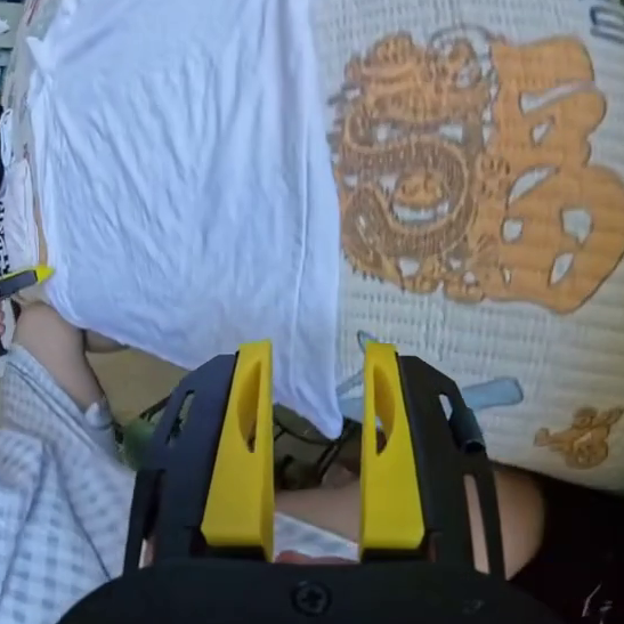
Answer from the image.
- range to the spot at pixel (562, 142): 12 cm.
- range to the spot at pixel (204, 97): 21 cm.
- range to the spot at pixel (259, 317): 24 cm.
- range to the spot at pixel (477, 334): 16 cm.
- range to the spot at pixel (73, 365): 44 cm.
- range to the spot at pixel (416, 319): 18 cm.
